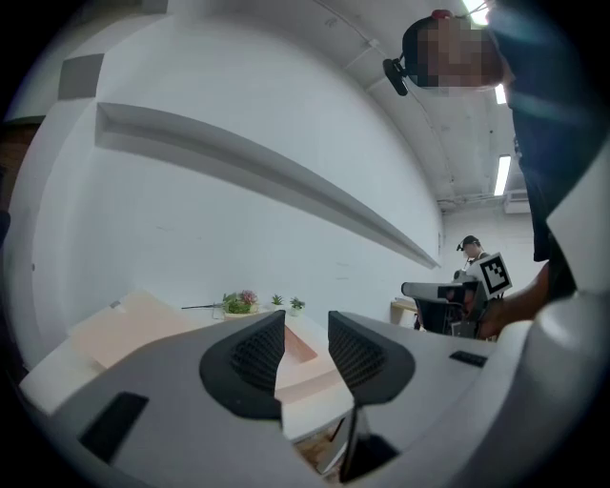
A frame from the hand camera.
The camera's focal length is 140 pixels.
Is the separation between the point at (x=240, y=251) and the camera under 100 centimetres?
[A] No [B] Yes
B

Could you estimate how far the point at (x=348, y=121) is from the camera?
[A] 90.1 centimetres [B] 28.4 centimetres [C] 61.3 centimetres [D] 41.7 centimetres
A

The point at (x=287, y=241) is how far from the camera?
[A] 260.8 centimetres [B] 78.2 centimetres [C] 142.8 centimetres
B

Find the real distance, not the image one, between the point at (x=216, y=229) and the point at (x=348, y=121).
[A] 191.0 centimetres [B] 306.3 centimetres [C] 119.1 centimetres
C

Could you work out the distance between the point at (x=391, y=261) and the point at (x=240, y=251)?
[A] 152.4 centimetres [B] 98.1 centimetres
A

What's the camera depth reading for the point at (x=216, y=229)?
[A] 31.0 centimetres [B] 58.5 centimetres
B

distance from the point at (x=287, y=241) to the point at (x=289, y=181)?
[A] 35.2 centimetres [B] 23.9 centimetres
A

